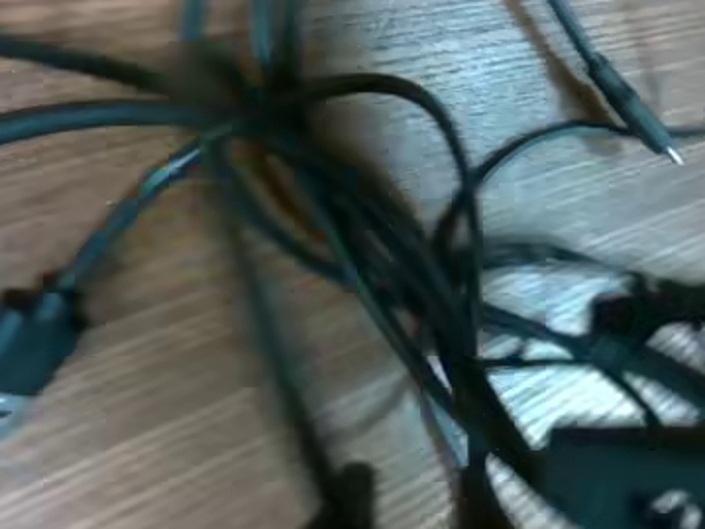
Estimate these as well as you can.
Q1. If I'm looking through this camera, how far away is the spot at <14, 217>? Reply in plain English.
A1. The spot at <14, 217> has a depth from the camera of 120 mm.

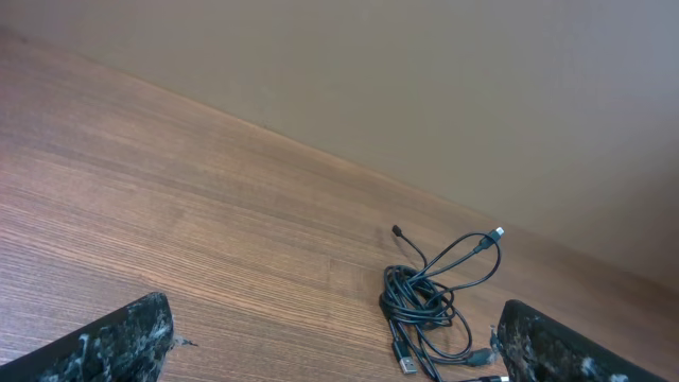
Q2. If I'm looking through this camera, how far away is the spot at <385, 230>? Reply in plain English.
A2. The spot at <385, 230> has a depth from the camera of 492 mm.

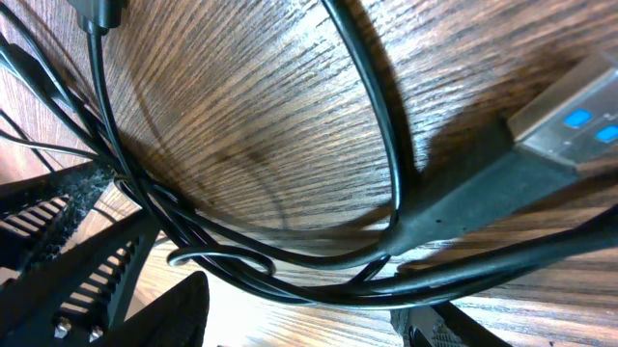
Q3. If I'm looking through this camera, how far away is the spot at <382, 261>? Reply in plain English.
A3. The spot at <382, 261> has a depth from the camera of 90 mm.

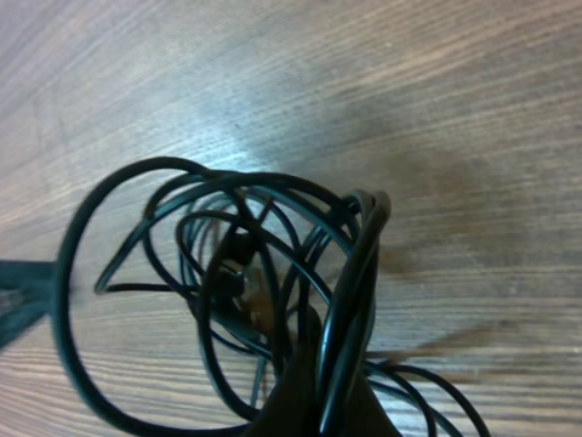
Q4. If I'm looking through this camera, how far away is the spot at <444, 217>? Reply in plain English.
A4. The spot at <444, 217> has a depth from the camera of 165 mm.

